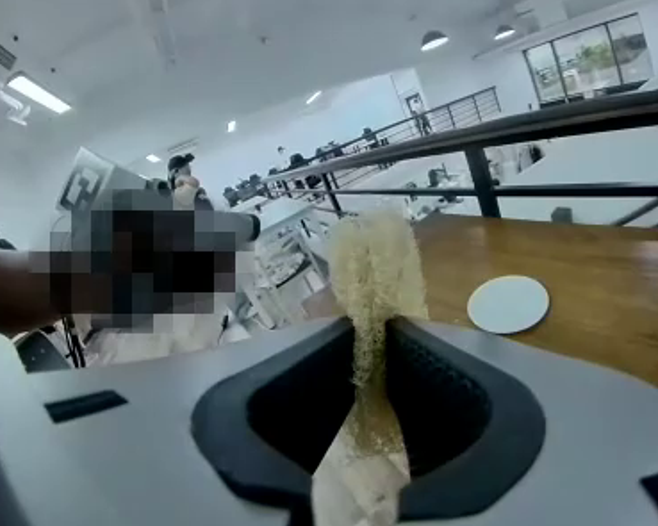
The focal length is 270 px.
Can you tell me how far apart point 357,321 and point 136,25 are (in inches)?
169.64

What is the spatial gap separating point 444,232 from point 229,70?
4820mm

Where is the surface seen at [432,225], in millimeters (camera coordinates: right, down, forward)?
(372, -125, 923)

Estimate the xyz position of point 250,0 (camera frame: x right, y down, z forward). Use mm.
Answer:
(-1285, -3551, 2614)

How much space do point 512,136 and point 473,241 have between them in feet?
1.098

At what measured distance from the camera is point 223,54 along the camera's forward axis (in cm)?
350.8

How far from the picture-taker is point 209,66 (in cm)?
361.5

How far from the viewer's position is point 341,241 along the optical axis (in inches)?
4.38

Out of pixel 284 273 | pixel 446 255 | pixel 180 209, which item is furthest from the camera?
pixel 284 273

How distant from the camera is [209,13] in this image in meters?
2.603

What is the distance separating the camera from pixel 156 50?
288.9 centimetres

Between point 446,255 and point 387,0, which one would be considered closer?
point 446,255

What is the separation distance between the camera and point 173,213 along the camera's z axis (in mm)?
216

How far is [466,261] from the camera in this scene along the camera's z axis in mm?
668

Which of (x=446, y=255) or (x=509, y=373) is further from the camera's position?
(x=446, y=255)

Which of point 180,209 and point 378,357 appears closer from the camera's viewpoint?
point 378,357

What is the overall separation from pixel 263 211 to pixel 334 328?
9.580ft

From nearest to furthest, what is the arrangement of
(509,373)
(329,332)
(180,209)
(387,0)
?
(509,373)
(329,332)
(180,209)
(387,0)

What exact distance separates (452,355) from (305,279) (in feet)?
6.532

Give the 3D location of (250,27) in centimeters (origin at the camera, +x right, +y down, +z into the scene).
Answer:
(-143.2, -365.0, 323.3)

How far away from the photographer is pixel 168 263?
0.230m

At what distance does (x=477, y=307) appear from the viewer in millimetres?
530

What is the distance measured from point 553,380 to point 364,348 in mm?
68
